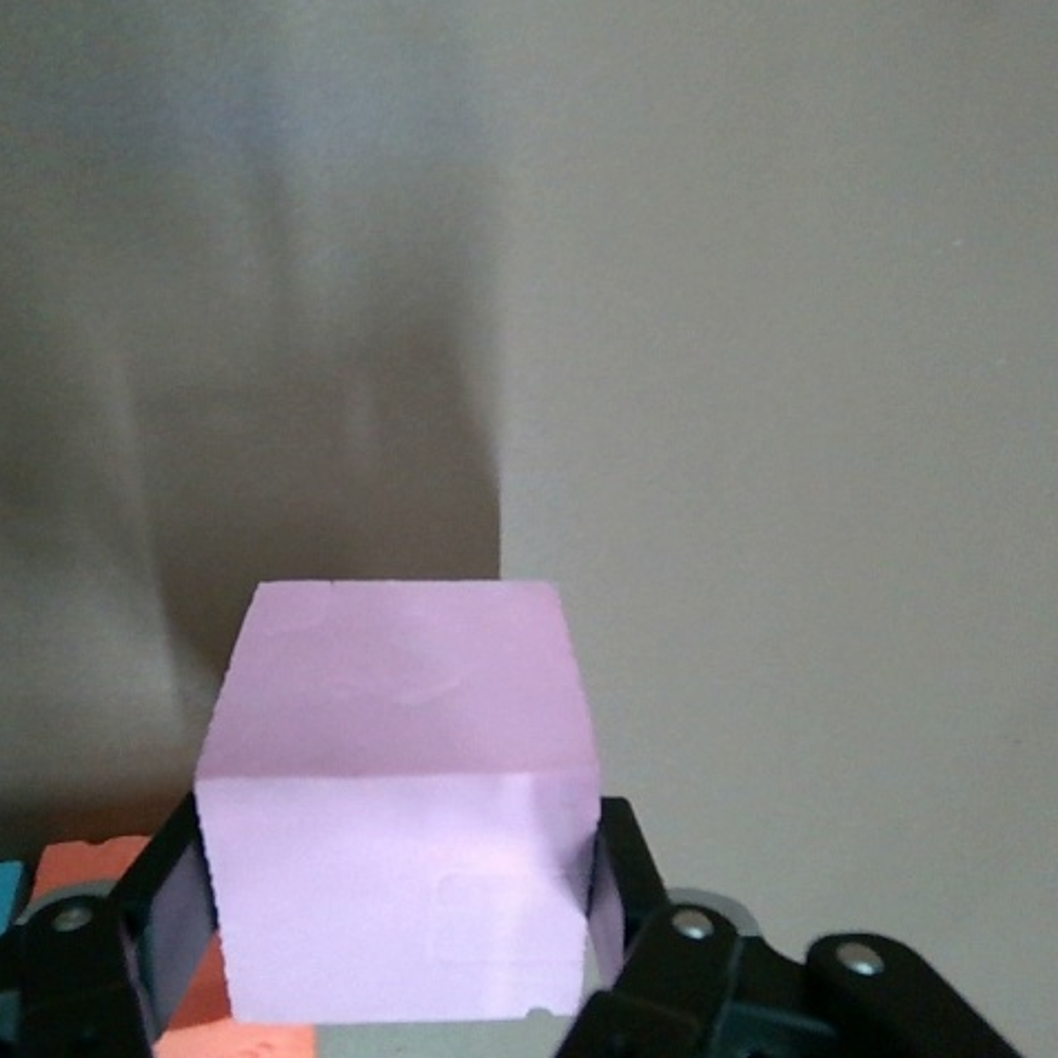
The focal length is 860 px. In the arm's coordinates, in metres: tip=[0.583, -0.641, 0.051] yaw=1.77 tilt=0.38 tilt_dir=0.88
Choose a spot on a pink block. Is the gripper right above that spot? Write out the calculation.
Pink block: at (398, 781)
Where the gripper would land: (407, 860)
Offset right in the image ~ -0.004 m
Offset up in the image ~ 0.036 m
Image right, in the arm's axes = (cos(yaw), sin(yaw)) = (cos(1.77), sin(1.77)) = (-0.198, 0.980)
Image up, in the arm's axes = (-sin(yaw), cos(yaw)) = (-0.980, -0.198)
Move = offset right * image right + offset up * image up = -0.004 * (-0.198, 0.980) + 0.036 * (-0.980, -0.198) = (-0.034, -0.011) m
Goal = tip + move = (0.583, -0.641) + (-0.034, -0.011) = (0.549, -0.652) m
Length of the move = sqrt((-0.034)**2 + (-0.011)**2) = 0.036 m
Lined up (within 0.02 m)? 0.036 >= 0.02, so no
